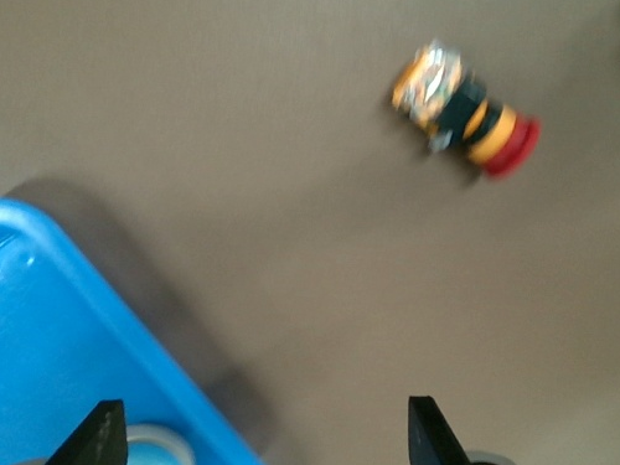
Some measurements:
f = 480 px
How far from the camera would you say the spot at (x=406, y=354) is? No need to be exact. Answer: ~12 inches
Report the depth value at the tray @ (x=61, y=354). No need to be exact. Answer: ~11 inches
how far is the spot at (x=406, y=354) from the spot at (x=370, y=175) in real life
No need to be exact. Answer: ~5 inches
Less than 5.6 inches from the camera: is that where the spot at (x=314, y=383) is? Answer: No
